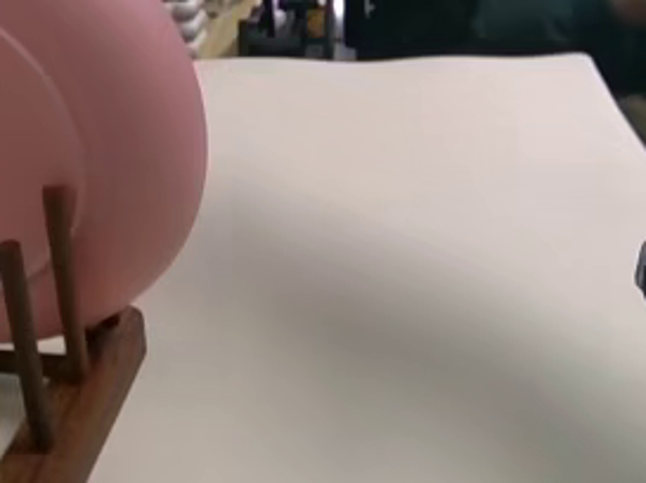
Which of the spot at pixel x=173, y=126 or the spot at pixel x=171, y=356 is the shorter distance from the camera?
spot at pixel x=173, y=126
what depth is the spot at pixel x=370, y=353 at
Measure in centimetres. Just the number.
38.2
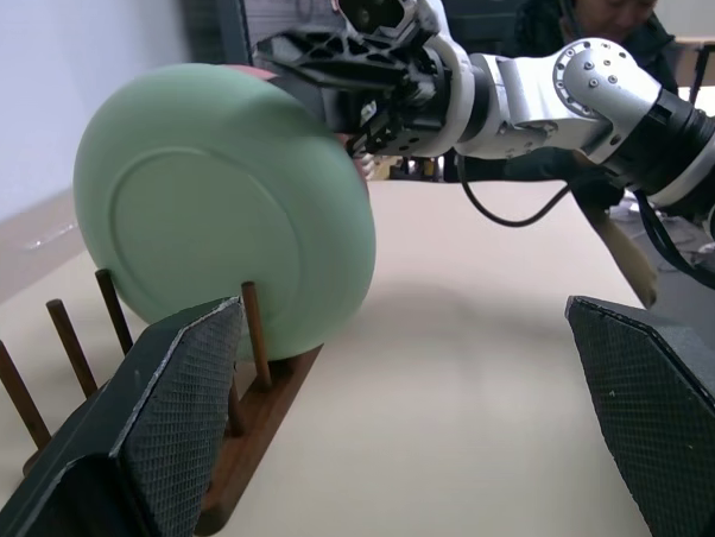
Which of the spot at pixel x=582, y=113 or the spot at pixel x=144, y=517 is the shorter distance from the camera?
spot at pixel x=144, y=517
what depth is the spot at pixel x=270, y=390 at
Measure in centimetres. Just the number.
29.4
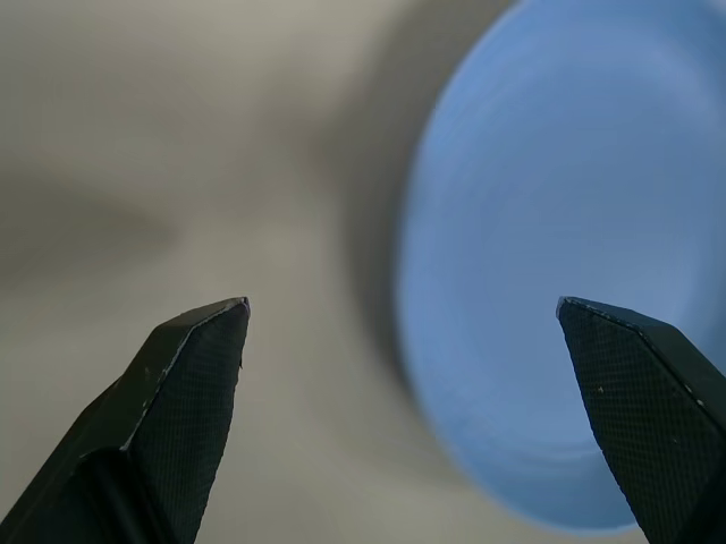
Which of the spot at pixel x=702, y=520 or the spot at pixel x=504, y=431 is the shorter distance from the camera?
spot at pixel x=702, y=520
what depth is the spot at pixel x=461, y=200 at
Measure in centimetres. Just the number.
14.6
